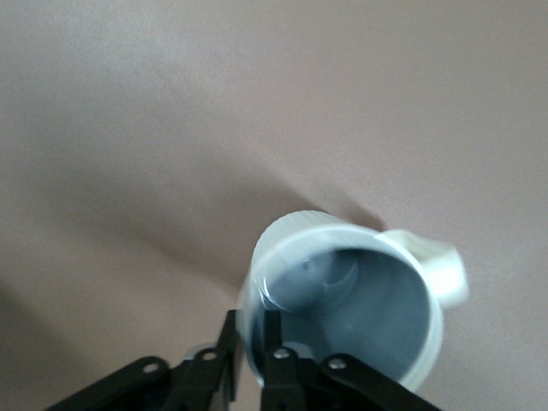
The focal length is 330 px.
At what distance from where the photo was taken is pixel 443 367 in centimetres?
24.1

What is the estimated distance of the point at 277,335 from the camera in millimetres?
133

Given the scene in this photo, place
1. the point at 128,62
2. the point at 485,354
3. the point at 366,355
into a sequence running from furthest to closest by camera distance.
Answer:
the point at 485,354, the point at 128,62, the point at 366,355

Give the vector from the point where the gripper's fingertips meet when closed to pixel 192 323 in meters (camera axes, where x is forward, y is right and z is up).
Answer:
(0.065, -0.047, -0.021)

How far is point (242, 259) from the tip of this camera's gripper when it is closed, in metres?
0.068

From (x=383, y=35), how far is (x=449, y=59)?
4.8cm

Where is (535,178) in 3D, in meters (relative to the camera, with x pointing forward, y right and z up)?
(0.230, 0.182, 0.020)

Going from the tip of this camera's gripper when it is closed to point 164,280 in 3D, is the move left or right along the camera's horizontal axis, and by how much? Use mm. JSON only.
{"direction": "left", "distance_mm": 65}

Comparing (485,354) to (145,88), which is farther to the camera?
(485,354)

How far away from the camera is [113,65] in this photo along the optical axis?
8.29 inches

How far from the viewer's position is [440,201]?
22.8 centimetres

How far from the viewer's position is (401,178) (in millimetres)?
225

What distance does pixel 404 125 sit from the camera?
22.2 centimetres

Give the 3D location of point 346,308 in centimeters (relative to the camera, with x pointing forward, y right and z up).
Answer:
(20.3, 4.3, -6.2)

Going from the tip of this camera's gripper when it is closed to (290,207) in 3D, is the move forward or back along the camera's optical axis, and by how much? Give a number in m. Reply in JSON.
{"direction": "forward", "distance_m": 0.060}

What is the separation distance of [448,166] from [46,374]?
1.026ft

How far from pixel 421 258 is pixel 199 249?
5.91 inches

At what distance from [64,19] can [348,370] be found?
9.93 inches

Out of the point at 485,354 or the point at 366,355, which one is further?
the point at 485,354

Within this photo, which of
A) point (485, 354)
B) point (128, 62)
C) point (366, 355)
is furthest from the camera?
point (485, 354)

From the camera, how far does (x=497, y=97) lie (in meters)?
0.223

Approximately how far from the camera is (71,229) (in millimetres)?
219

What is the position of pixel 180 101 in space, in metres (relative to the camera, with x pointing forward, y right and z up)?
(0.214, -0.062, 0.068)

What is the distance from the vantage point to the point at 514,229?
233 millimetres

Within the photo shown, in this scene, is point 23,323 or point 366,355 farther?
point 23,323

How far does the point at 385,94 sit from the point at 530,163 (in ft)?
0.373

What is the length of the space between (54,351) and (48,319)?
0.90 inches
